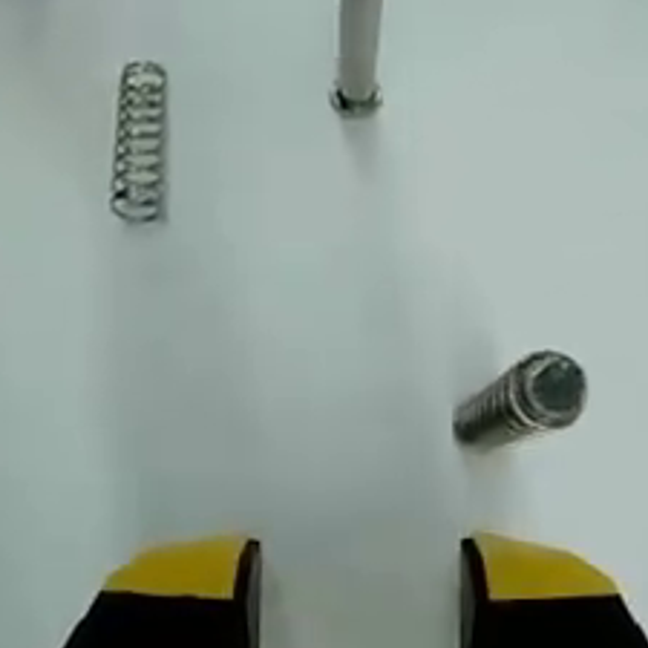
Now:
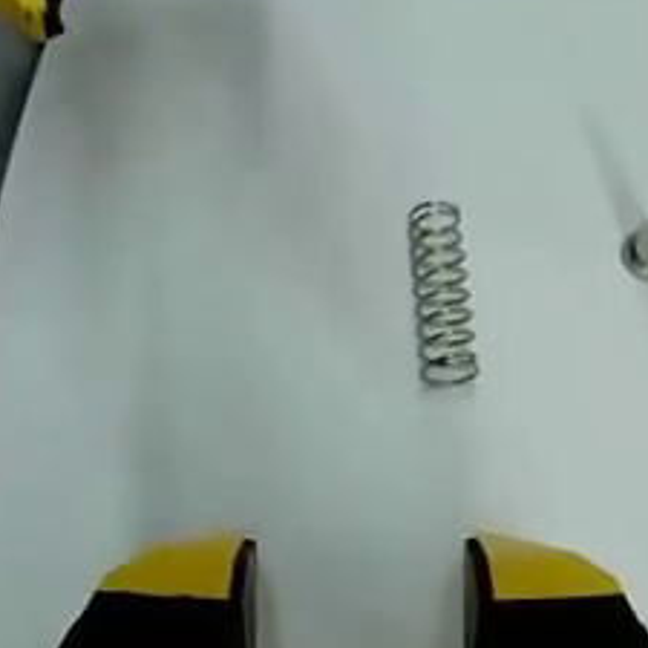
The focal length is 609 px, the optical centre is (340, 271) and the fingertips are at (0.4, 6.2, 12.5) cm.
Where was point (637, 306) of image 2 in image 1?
[345, 145]
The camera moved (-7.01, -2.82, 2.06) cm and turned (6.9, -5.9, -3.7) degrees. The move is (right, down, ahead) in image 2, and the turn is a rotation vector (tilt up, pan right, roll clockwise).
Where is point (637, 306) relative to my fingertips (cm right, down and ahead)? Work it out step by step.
Same point in image 1: (345, 145)
Lens distortion: too large to triangulate
Depth by eye ≈ 17.1 cm
Right of the camera ≈ 9.1 cm
Down from the camera ≈ 1.1 cm
From the fingertips = (right, down, depth) − fingertips = (9.1, 1.1, 17.1) − (0.4, 6.2, 12.5) = (8.7, -5.1, 4.6) cm
Between the fingers? no
